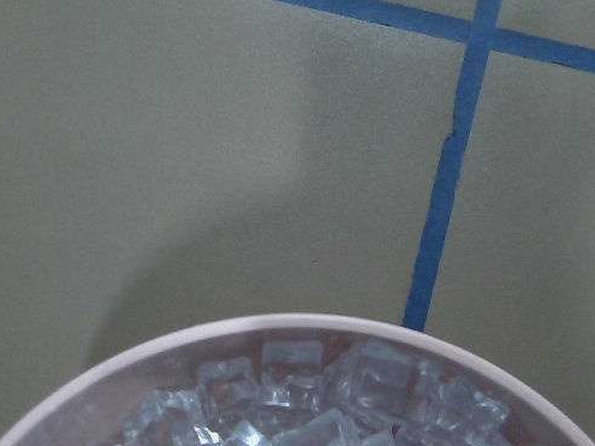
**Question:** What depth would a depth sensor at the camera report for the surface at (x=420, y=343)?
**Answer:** 13 centimetres

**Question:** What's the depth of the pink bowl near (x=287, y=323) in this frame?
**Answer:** 14 centimetres

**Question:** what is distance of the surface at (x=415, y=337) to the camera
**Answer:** 13 centimetres

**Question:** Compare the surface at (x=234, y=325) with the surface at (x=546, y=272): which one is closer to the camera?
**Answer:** The surface at (x=234, y=325)

